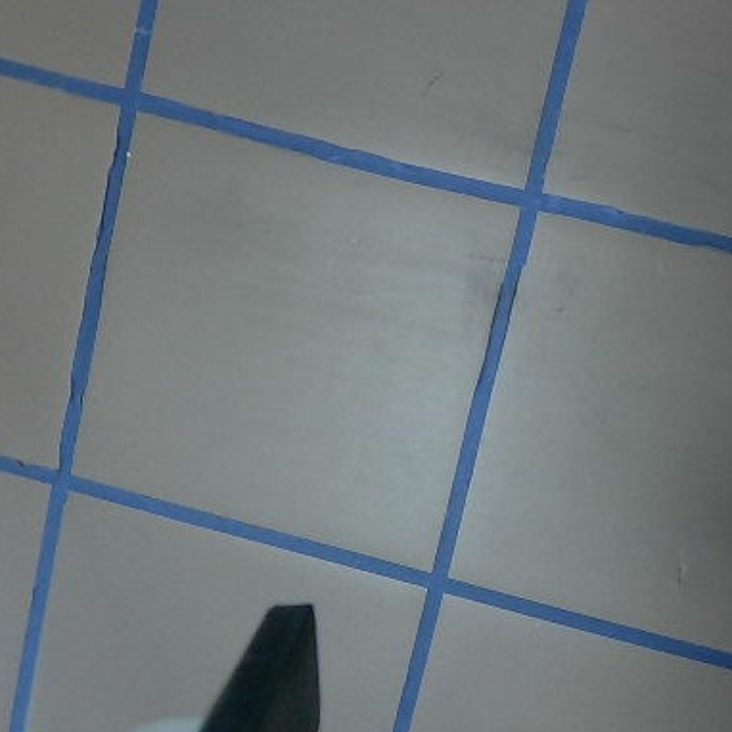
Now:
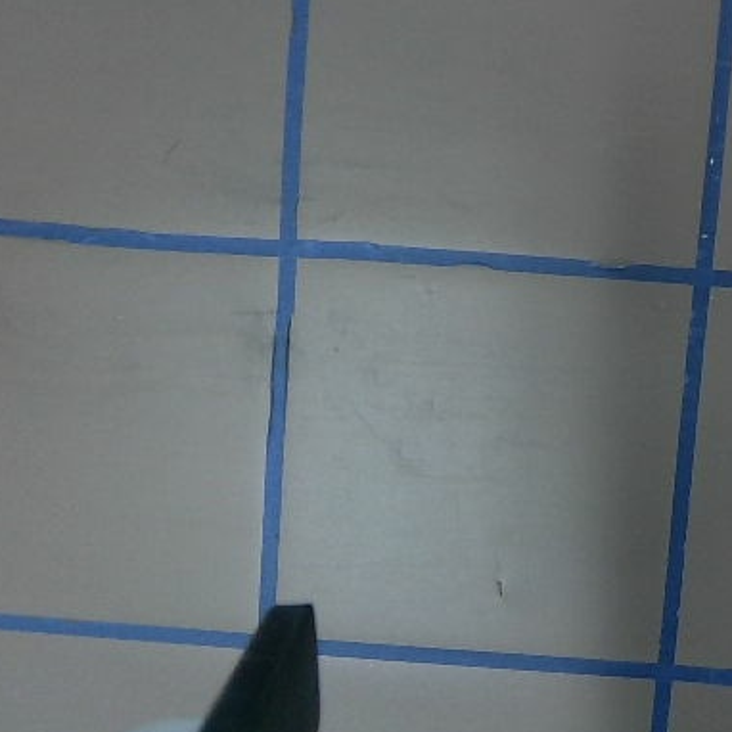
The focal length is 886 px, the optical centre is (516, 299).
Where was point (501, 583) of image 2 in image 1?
[680, 569]
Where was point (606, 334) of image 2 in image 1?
out of view
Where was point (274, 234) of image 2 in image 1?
[520, 184]
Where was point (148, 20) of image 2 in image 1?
out of view
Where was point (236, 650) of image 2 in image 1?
[407, 585]
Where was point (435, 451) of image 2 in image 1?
[640, 427]
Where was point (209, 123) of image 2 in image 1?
[476, 62]
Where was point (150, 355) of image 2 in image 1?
[376, 283]
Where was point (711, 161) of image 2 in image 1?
out of view
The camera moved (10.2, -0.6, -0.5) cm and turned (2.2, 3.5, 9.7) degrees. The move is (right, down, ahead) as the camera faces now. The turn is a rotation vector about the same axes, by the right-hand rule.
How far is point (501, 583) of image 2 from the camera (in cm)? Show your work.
Match in image 1: (680, 569)
Lens distortion: small
With the camera's turn undone = (680, 569) rotated by (-2.2, -3.5, -9.7) degrees = (672, 576)
Parallax in x = 672 - 501 = 171 px
Pixels from centre = 672 - 516 = 156 px
Depth = (focal length × move right - pixels from centre × move ahead) / parallax = (886 × 10.2 - 156 × (-0.5)) / 171 = (9037.2 - (-78)) / 171 = 9115.2 / 171 = 53.3 cm
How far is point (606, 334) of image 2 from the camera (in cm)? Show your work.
Match in image 1: out of view, so can't triangulate
Depth ≈ 51.5 cm
